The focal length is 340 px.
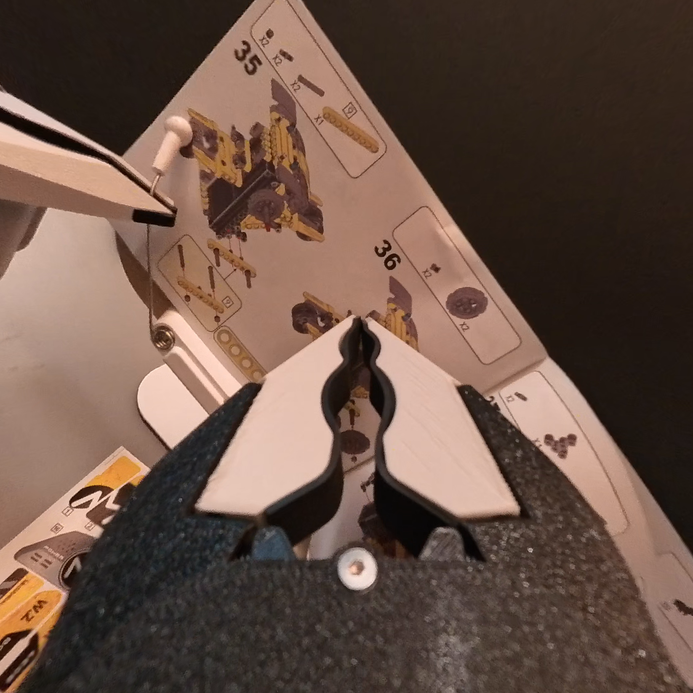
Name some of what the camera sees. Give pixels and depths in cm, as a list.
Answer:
- white book stand (179,355): 16.3 cm
- grey table (48,342): 25.7 cm
- open page (398,254): 13.7 cm

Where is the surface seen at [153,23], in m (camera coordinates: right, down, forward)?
(-0.081, -0.137, 0.152)

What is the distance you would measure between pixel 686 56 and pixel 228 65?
6.49 inches

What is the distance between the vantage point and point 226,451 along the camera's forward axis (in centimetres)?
7.7

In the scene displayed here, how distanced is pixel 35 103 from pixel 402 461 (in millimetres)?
231

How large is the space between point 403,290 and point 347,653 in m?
0.116

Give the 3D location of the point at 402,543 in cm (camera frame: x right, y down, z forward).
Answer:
(1.3, 4.5, 7.6)

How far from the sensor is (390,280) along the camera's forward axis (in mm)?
139

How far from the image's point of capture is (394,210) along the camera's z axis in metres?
0.135

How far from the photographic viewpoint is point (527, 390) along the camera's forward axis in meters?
0.133

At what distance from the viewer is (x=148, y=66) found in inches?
6.14

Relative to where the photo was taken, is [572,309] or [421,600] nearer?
[421,600]

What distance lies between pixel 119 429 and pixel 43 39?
0.223 metres

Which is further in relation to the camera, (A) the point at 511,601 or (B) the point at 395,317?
(B) the point at 395,317

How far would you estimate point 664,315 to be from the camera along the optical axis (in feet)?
0.388

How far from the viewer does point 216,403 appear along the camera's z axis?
16.5 centimetres

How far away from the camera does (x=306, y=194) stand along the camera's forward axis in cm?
14.5

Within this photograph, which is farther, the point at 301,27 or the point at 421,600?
the point at 301,27
